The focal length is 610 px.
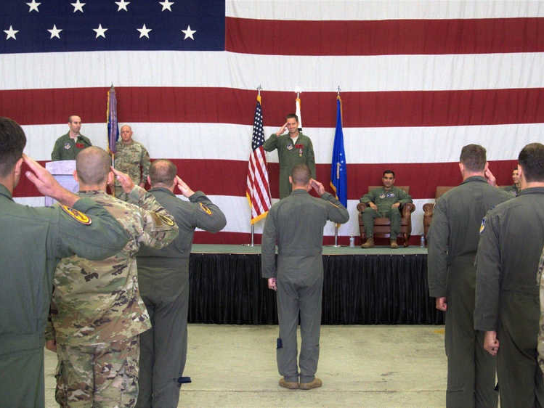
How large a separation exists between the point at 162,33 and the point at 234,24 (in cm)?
104

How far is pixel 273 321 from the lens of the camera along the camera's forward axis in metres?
6.59

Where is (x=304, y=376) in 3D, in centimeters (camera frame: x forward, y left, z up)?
(445, -24, -127)

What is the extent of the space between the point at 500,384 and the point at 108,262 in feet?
6.10

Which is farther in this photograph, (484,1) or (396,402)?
(484,1)

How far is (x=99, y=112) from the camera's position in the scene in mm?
8719

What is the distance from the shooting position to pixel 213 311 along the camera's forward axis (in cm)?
659

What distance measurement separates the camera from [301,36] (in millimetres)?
8569

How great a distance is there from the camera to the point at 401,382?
4.53 m

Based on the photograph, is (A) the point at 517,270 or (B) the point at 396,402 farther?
(B) the point at 396,402

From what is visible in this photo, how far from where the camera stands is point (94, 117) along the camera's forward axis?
8.74m

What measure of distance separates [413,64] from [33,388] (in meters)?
7.62

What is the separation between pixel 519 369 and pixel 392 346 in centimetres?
296

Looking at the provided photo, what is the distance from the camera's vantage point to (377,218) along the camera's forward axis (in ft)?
25.9

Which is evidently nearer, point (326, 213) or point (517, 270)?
point (517, 270)

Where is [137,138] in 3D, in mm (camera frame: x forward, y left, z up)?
(8638, 1896, 929)

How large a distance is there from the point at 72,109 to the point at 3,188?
727 cm

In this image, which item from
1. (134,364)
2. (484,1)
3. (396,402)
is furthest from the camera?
(484,1)

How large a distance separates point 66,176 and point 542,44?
22.1 feet

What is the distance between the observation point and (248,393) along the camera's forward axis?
4.36 metres

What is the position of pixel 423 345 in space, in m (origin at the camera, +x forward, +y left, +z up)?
(5.64, -1.41, -1.33)

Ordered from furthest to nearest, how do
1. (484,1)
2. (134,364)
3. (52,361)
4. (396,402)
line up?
(484,1)
(52,361)
(396,402)
(134,364)

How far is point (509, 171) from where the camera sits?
843 cm
